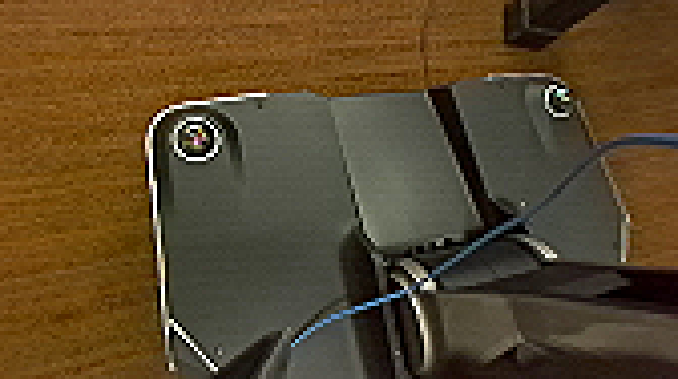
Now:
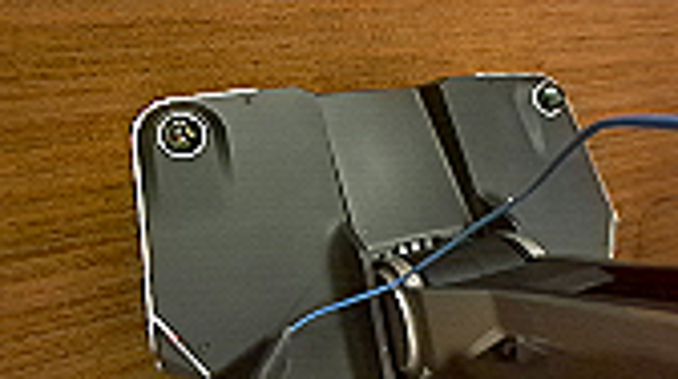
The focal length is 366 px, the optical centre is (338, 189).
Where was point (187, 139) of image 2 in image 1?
[200, 143]
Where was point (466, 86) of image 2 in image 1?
[477, 90]
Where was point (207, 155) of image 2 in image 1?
[220, 159]
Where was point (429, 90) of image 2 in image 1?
[441, 94]
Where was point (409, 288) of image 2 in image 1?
[422, 292]
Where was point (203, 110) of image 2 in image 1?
[216, 114]
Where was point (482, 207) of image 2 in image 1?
[493, 210]
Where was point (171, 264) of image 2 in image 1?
[186, 267]
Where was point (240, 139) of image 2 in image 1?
[253, 143]
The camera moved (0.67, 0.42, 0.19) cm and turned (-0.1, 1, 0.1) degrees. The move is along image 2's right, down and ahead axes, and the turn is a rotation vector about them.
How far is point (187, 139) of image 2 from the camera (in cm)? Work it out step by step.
Same point in image 1: (200, 143)
Lens distortion: small
With the camera's turn undone = (200, 143) rotated by (0.1, -1, -0.1) degrees = (193, 142)
Shift in x = 193 - 187 = 6 px, too small to triangulate
Estimated depth ≈ 42.1 cm
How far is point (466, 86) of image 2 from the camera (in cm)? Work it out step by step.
Same point in image 1: (477, 90)
Lens distortion: small
With the camera's turn undone = (477, 90) rotated by (0.1, -1, -0.1) degrees = (470, 90)
Shift in x = 470 - 466 = 4 px, too small to triangulate
Estimated depth ≈ 56.4 cm
